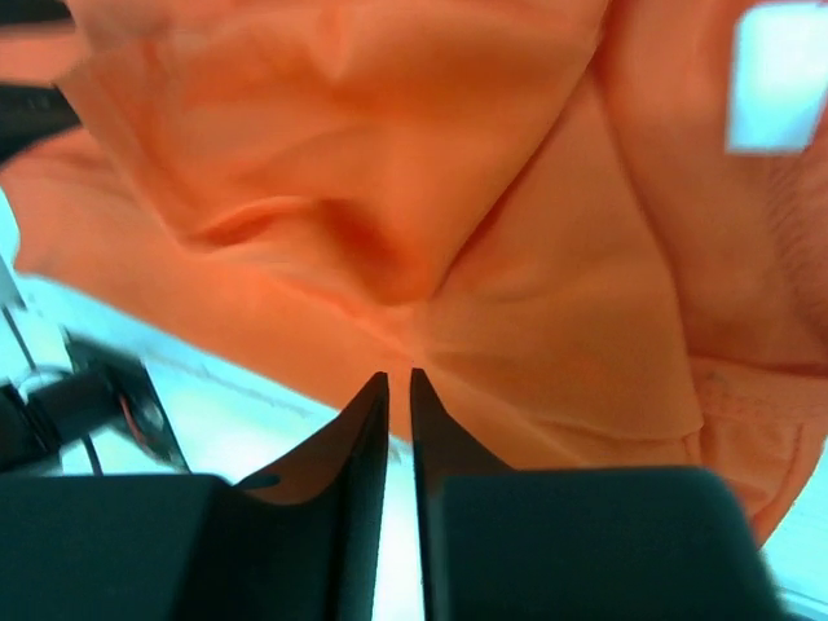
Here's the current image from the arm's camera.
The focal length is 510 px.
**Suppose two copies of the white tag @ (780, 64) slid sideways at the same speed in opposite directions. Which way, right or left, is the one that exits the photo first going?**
right

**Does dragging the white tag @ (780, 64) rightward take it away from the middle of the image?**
yes

